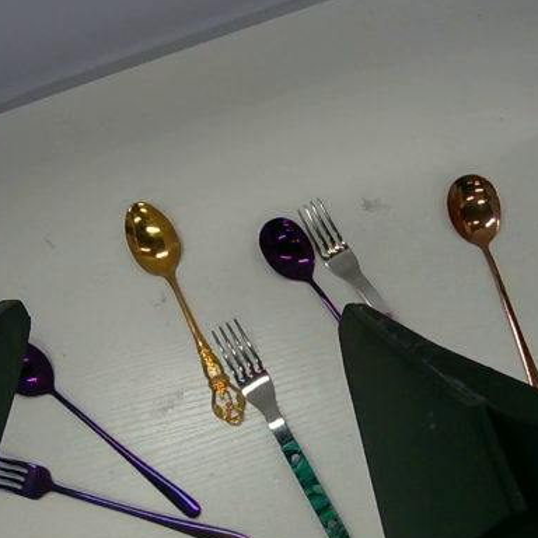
Prompt: After turning the printed photo 180 degrees, which side of the purple spoon at (290,250) is the purple fork at (112,503) on, right or left? Return JSON.
Response: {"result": "right"}

Prompt: A box must be placed so both the purple spoon at (290,250) and the copper spoon at (474,206) are to its right in the image. Which one should it sit just beside, the purple spoon at (290,250) or the copper spoon at (474,206)? Return JSON.
Response: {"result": "the purple spoon"}

Prompt: Scanning upward from the bottom edge of the image, which of the purple spoon at (290,250) or the teal-handled fork at (254,376) do you hit last? Return JSON.
Response: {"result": "the purple spoon"}

Prompt: To hold on to the purple fork at (112,503) with a single half-width crop, which side should I cut away, right or left? Return JSON.
Response: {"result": "right"}

Prompt: In standard image coordinates, where y grows downward, which of the purple fork at (112,503) or the purple spoon at (290,250) has the smaller y value? Return JSON.
Response: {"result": "the purple spoon"}

